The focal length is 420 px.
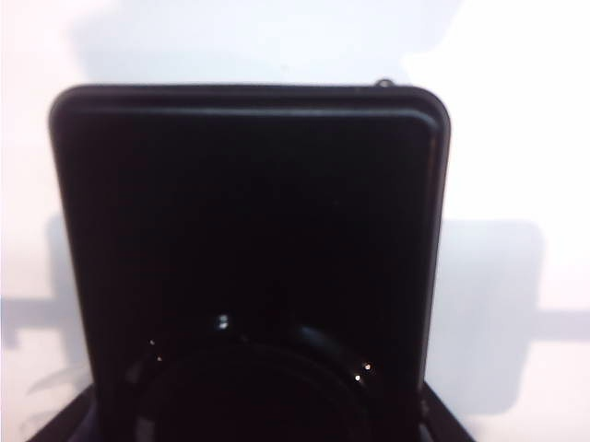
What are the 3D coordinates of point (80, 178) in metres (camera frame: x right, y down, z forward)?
(-0.038, -0.007, 0.074)

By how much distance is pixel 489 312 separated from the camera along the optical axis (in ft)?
0.412

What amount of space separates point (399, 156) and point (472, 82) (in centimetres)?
5.2

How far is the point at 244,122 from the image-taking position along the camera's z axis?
0.231ft

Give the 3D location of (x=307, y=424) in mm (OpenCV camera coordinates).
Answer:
(1, 40, 81)

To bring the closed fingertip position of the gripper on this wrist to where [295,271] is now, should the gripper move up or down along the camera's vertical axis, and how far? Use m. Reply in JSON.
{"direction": "up", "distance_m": 0.028}

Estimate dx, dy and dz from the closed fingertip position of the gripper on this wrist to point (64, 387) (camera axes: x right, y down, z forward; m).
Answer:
(-0.068, 0.017, 0.041)

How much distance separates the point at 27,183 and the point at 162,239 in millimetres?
66

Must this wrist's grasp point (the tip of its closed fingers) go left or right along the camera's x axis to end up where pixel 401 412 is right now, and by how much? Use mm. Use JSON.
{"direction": "right", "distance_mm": 29}

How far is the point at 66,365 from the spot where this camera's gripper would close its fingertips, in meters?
0.077

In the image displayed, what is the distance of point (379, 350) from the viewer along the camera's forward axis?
0.080m

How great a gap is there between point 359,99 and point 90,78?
0.077 m

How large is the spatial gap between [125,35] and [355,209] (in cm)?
7.7

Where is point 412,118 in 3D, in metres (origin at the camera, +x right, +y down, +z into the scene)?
(0.018, -0.016, 0.068)

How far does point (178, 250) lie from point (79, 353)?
0.268 feet

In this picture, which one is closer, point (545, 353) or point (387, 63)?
point (387, 63)

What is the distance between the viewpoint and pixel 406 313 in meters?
0.078

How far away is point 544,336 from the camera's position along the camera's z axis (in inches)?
5.02

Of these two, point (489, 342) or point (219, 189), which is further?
point (489, 342)

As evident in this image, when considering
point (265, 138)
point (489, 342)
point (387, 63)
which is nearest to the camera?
point (265, 138)

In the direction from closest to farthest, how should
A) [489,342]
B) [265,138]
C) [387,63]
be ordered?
1. [265,138]
2. [387,63]
3. [489,342]

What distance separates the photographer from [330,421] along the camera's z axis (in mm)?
81

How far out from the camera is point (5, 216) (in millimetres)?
120

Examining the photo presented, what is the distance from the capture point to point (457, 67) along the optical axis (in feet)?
0.349

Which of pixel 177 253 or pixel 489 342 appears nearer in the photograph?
pixel 177 253

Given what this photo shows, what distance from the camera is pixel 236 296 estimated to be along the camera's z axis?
0.079 m
